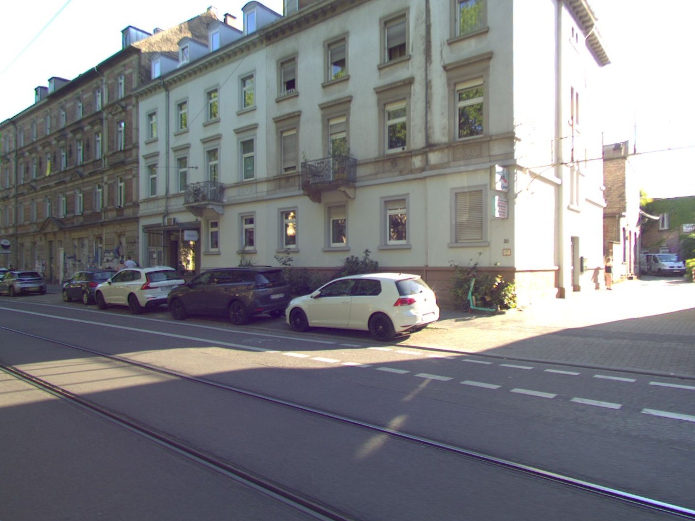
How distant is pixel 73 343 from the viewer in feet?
31.1

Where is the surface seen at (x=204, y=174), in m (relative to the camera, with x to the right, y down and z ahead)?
(-7.79, -4.55, 25.67)

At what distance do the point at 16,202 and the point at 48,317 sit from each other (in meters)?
36.8

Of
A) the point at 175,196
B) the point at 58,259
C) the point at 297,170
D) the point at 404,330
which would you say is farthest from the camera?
the point at 58,259

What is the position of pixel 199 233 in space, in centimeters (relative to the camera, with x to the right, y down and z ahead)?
(-816, -143, 2587)

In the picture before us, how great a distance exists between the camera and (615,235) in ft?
106

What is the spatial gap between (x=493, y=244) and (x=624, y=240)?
23.7 metres

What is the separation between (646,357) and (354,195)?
12.6 m

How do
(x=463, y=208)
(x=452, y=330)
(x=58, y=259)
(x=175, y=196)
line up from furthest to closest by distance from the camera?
(x=58, y=259) > (x=175, y=196) > (x=463, y=208) > (x=452, y=330)

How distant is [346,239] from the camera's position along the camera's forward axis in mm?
19482

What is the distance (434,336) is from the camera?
10.9 metres

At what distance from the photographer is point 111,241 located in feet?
105

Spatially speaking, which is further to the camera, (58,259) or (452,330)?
(58,259)

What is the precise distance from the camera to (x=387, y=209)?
1840 centimetres

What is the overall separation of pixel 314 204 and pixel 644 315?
501 inches

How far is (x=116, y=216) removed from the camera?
31.8 metres

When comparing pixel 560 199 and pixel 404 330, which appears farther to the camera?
pixel 560 199

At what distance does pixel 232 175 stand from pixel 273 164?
3.10 metres

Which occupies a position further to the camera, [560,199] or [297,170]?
[297,170]

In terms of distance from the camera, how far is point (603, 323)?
1185cm

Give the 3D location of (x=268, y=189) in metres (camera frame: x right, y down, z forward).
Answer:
(-3.75, -3.31, 22.46)

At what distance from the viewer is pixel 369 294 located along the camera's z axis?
1084cm

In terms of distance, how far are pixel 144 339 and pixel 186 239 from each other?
53.0 feet
